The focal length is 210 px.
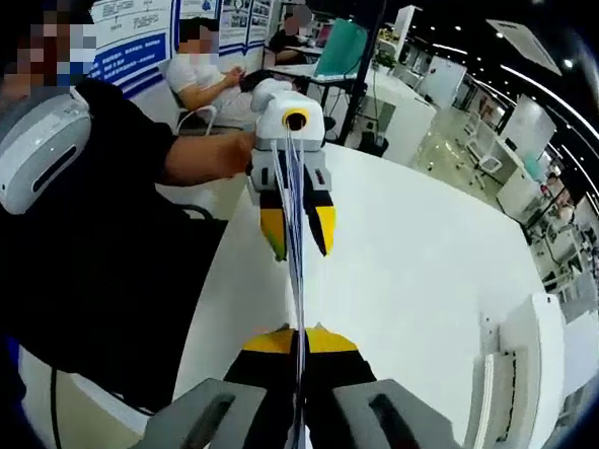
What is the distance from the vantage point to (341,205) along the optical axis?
445 mm

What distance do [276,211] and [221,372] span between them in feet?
0.735

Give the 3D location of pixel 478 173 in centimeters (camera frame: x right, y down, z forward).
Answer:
(310.6, -92.0, 266.1)

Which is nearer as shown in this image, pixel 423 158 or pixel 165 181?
pixel 165 181

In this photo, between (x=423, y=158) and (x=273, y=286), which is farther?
(x=423, y=158)

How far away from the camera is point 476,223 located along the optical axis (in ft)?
1.714

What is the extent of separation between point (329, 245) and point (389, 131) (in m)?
2.016

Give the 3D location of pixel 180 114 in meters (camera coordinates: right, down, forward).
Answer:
(-0.796, -0.754, 1.141)

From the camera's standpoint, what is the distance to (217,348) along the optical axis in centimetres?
24.0

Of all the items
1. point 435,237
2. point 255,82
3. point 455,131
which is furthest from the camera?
point 455,131

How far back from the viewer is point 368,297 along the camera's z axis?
0.325 meters

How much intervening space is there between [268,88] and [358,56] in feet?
2.431

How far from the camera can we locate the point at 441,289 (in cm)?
35.3

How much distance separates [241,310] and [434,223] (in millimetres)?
485

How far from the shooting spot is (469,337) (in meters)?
0.289

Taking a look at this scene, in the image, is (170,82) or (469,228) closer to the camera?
(469,228)

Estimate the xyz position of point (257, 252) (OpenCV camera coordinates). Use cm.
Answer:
(-6.8, 4.6, 34.5)

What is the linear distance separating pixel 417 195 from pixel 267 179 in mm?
475

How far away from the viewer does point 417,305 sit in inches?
12.80

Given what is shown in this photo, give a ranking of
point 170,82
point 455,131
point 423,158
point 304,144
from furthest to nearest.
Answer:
point 455,131, point 423,158, point 170,82, point 304,144

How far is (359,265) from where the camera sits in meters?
0.361

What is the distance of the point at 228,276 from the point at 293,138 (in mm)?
221

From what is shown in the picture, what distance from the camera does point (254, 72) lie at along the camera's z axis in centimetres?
123.8
